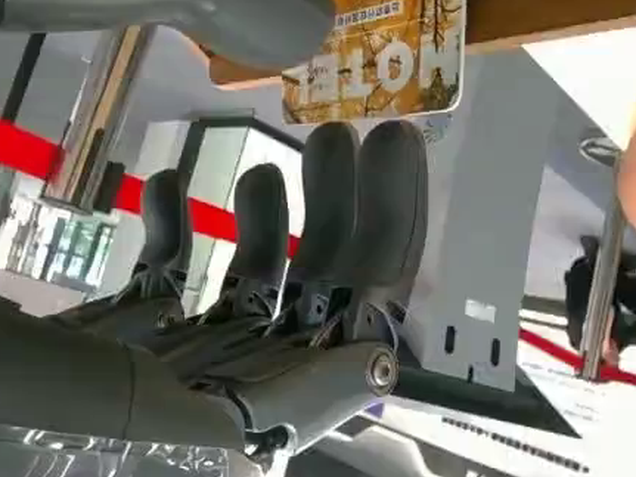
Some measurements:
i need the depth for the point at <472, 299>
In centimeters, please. That's 118.3 cm.
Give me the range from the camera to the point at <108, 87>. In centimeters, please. Roughly 82.5 cm from the viewpoint.
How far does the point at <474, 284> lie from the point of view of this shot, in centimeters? Depth: 118.9 cm.
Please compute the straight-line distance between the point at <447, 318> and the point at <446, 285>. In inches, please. Approximately 2.3 in.
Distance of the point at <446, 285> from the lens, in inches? About 45.9 in from the camera.
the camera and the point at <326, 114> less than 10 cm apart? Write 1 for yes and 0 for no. 0
